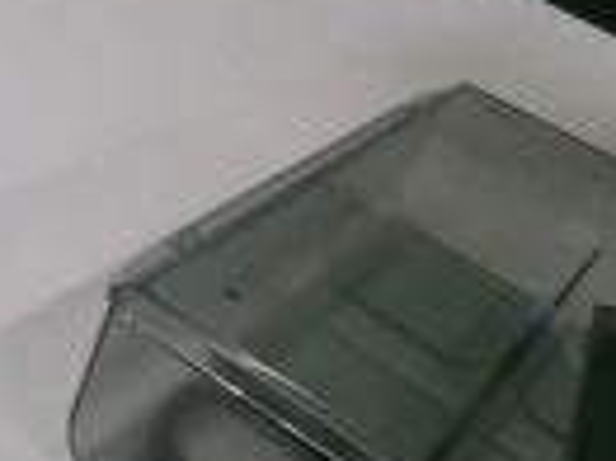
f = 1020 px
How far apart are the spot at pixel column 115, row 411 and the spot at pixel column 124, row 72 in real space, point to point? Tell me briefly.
Straight line: 20.1 centimeters.
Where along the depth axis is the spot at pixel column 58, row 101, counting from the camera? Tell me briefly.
About 33.3 centimeters.
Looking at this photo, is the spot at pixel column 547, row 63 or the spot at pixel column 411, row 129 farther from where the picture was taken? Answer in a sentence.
The spot at pixel column 547, row 63 lies farther out.
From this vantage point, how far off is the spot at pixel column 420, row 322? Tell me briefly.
Around 30.4 centimeters.
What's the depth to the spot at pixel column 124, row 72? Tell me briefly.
Approximately 36.8 centimeters.
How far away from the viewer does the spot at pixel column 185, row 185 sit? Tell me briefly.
Maybe 32.1 centimeters.
